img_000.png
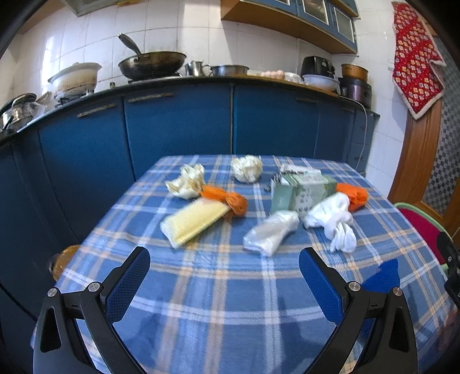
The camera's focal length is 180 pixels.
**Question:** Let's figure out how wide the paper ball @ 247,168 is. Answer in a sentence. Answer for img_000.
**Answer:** It's about 5.8 centimetres across.

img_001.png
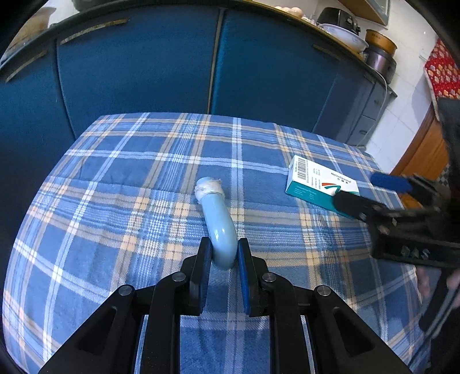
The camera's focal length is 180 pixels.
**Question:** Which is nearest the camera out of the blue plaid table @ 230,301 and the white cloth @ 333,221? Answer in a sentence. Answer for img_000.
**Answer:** The blue plaid table is in front.

